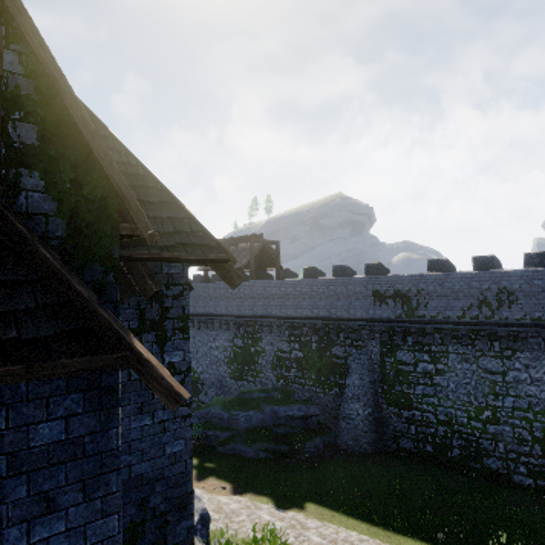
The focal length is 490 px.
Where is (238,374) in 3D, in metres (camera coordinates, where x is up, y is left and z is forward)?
(-8.02, 2.60, 38.87)

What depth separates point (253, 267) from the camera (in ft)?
126

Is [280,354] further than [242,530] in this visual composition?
Yes

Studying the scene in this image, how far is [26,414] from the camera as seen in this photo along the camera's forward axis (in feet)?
13.2

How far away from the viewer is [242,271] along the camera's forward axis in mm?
44467

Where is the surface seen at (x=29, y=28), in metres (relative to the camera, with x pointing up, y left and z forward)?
(1.99, 1.97, 4.13)

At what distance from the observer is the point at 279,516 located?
20491 millimetres

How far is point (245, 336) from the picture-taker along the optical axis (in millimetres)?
38206

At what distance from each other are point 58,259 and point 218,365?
1484 inches

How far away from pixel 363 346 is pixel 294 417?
595 centimetres

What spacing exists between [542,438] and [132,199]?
2416 cm

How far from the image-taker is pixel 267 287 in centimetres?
3571

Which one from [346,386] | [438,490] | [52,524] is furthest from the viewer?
[346,386]

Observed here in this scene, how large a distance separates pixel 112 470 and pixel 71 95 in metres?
3.30

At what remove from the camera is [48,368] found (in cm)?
339

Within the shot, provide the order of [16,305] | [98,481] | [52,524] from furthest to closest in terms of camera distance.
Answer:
[98,481] → [52,524] → [16,305]

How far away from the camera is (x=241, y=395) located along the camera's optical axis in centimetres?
3211

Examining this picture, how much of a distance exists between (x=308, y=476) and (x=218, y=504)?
5.15 meters

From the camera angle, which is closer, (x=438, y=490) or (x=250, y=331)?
(x=438, y=490)

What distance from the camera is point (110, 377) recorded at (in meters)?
4.48

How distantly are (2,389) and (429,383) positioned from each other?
84.5 ft

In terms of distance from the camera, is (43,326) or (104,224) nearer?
(43,326)

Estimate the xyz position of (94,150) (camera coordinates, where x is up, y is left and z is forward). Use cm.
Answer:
(108, 157, 445)
